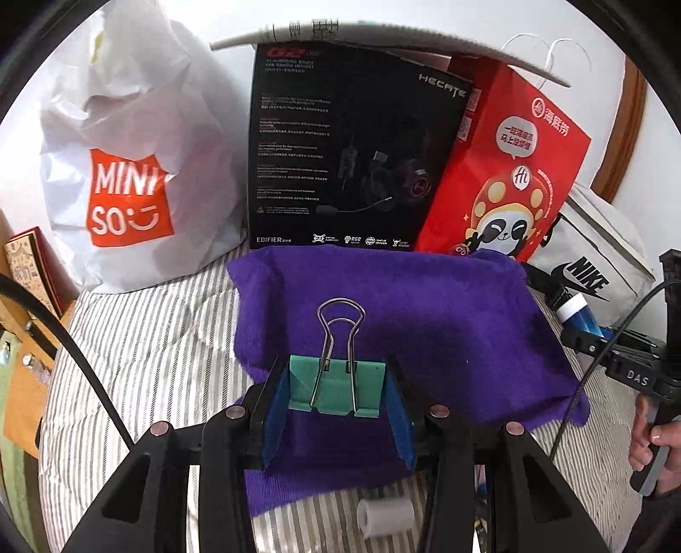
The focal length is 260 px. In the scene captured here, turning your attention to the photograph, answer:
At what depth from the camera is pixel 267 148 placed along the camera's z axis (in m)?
0.206

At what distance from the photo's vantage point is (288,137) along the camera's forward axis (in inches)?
7.97

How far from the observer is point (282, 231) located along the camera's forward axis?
280mm

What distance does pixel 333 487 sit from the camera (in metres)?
0.145

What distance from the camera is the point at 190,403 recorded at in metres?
0.169

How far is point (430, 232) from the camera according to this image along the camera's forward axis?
0.303 meters

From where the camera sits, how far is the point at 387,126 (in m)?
0.205

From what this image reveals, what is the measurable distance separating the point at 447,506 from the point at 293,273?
0.746 ft

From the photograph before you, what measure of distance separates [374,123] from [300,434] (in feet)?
0.879

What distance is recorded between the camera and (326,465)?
0.154 metres

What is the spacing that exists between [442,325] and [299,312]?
0.481 ft

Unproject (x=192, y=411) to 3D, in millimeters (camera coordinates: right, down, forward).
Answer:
(-111, 90, 166)

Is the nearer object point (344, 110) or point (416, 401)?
point (416, 401)

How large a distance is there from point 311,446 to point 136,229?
0.212 metres

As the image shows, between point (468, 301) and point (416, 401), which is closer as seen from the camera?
point (416, 401)

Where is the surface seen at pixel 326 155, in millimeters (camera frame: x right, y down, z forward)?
(-9, -133, 222)

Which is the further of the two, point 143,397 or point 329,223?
point 329,223

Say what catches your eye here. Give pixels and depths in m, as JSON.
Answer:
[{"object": "purple cloth", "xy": [426, 315], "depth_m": 0.262}, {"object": "green binder clip", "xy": [336, 389], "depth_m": 0.108}, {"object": "small white roll", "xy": [385, 517], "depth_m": 0.130}, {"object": "striped bedding", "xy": [149, 340], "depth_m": 0.195}, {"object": "MINISO bag", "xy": [128, 179], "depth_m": 0.126}]
